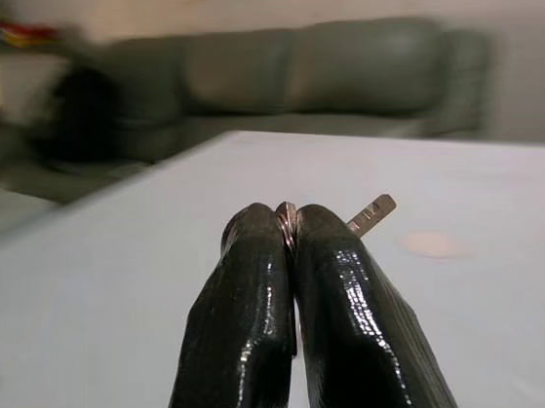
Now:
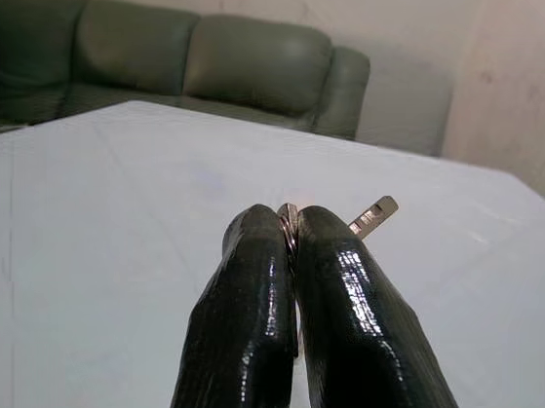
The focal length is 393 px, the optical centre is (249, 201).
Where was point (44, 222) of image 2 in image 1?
[130, 295]
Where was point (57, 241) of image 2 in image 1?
[139, 321]
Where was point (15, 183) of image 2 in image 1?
[109, 246]
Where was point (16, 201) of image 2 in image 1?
[107, 269]
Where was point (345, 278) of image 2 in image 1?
on the gripper
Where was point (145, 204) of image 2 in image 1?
hidden
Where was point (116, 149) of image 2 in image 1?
[211, 192]
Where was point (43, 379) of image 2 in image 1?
out of view
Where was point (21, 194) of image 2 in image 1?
[114, 259]
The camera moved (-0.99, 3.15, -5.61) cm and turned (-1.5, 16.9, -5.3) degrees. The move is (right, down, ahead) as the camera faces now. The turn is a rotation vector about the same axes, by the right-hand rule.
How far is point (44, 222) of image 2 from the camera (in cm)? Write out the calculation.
Match in image 1: (130, 295)
Lens distortion: small
Without the rotation = (130, 295) rotated by (1.5, -16.9, 5.3) degrees = (-22, 279)
Parallax in x = -22 - 44 = -66 px
Pixels from centre = -22 - 249 = -271 px
Depth = (focal length * move right - pixels from centre * move ahead) / parallax = (393 * (-0.99) - (-271) * (-5.61)) / (-66) = (-389.07 - 1520.31) / (-66) = -1909.38 / (-66) = 28.9 cm
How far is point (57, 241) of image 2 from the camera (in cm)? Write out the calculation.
Match in image 1: (139, 321)
Lens distortion: small
Without the rotation = (139, 321) rotated by (1.5, -16.9, 5.3) degrees = (-12, 308)
Parallax in x = -12 - 57 = -69 px
Pixels from centre = -12 - 249 = -261 px
Depth = (focal length * move right - pixels from centre * move ahead) / parallax = (393 * (-0.99) - (-261) * (-5.61)) / (-69) = (-389.07 - 1464.21) / (-69) = -1853.28 / (-69) = 26.9 cm
